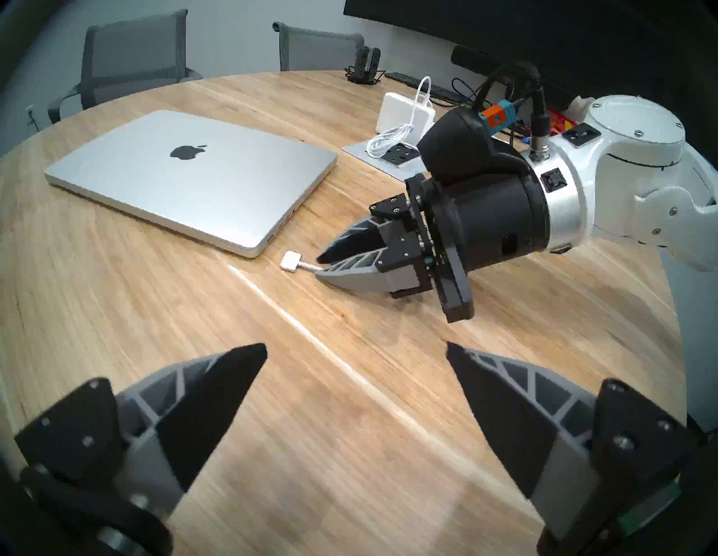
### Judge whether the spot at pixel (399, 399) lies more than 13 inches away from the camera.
no

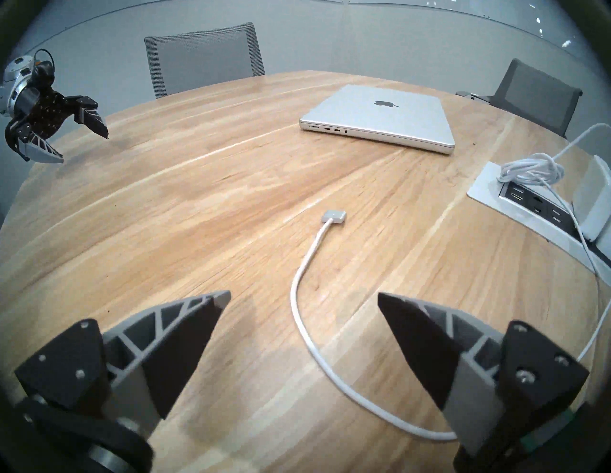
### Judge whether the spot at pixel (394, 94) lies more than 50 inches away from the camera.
no

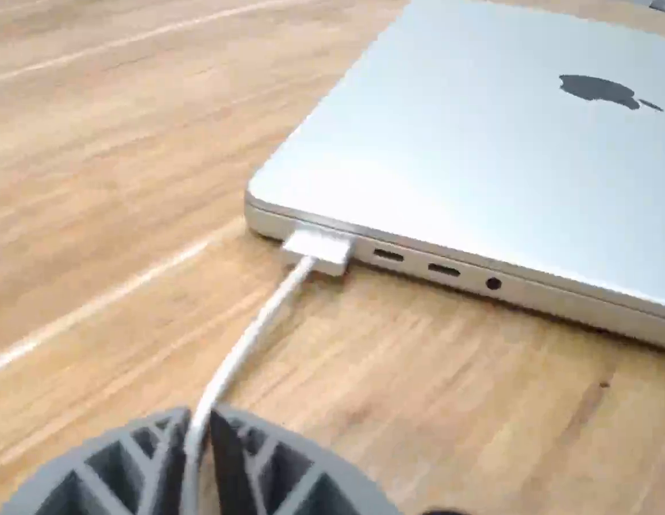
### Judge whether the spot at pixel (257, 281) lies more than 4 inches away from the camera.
yes

